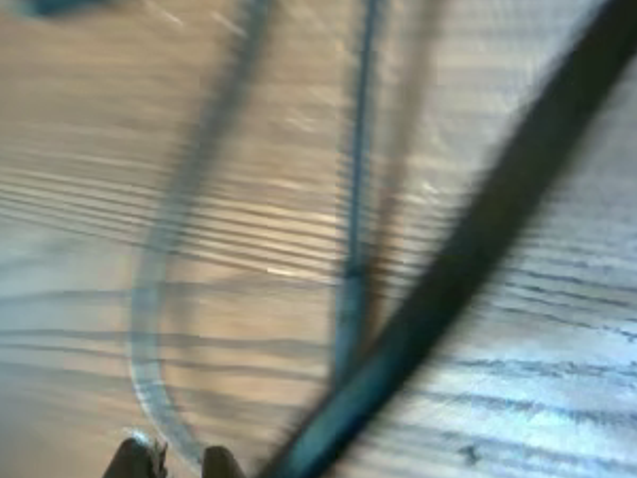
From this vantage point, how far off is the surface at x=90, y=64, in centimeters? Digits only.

19.1

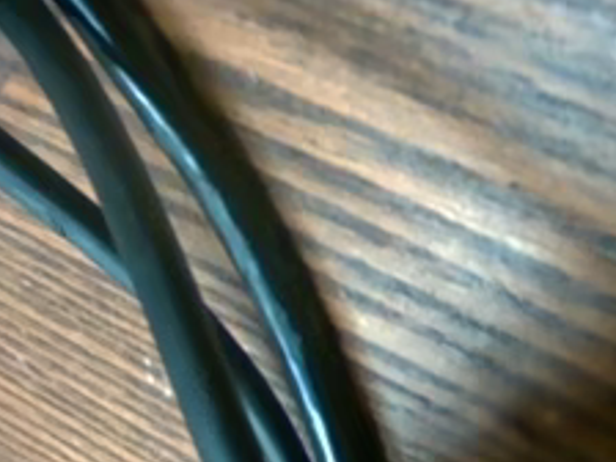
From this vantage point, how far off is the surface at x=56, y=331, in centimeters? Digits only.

11.2

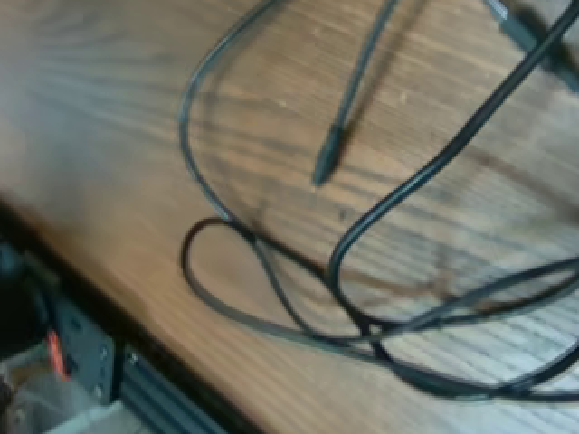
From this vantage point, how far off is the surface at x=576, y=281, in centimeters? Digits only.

22.9

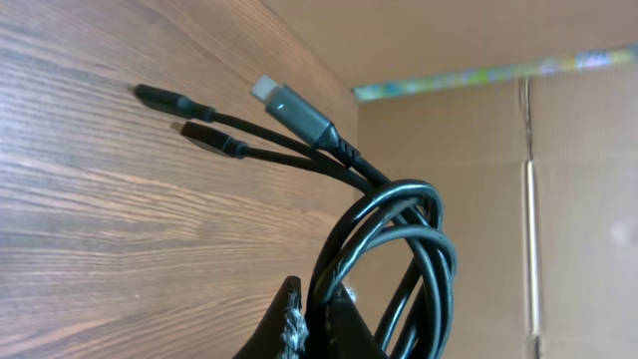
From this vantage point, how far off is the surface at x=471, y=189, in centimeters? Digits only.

79.1

